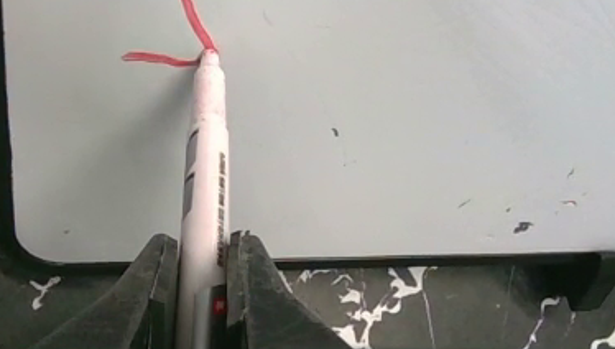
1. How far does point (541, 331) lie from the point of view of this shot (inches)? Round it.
12in
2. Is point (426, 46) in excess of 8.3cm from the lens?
Yes
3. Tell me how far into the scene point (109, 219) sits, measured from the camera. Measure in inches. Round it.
9in
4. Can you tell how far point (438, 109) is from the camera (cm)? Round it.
22cm
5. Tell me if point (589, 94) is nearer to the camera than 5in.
No
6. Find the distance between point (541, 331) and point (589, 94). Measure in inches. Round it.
5in
